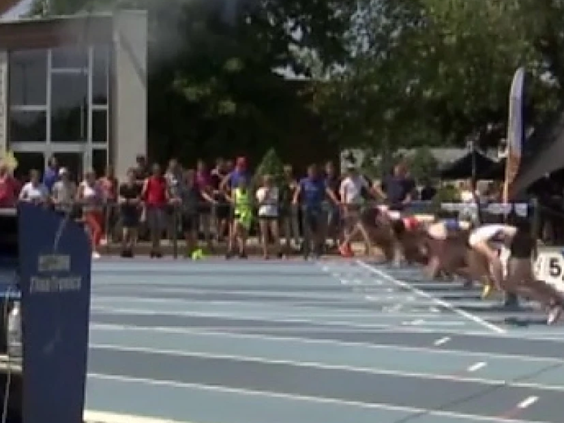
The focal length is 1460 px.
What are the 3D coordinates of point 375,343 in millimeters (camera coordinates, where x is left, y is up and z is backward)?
(-732, -1042, -11770)

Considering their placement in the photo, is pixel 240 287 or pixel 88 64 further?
pixel 88 64

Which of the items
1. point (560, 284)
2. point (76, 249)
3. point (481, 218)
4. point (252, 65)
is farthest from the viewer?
point (252, 65)

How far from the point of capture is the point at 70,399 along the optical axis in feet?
15.3

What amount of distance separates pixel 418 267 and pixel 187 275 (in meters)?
3.16

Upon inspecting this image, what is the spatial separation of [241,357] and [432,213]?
11.7 meters

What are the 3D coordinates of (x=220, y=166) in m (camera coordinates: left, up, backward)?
(1.12, 0.83, -26.87)

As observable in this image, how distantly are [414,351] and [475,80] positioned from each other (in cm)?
2770

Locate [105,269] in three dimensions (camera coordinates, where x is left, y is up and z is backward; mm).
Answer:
(2601, -855, -21535)

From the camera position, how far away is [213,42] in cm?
4155

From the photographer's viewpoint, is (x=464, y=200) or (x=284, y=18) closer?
(x=464, y=200)

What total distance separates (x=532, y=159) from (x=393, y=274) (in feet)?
43.4

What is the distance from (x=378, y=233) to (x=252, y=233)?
6.40 m

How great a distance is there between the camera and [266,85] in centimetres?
4381

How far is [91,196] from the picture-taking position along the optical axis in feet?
83.9

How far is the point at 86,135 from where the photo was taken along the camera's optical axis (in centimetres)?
3269

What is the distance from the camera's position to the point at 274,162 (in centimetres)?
3620

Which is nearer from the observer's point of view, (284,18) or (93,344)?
(93,344)

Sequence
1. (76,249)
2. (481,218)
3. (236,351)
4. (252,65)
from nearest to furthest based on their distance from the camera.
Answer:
1. (76,249)
2. (236,351)
3. (481,218)
4. (252,65)

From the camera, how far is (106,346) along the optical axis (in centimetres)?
1136

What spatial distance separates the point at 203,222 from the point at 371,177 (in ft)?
48.2

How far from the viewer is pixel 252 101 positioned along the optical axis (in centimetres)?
4344

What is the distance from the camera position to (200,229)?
2579cm
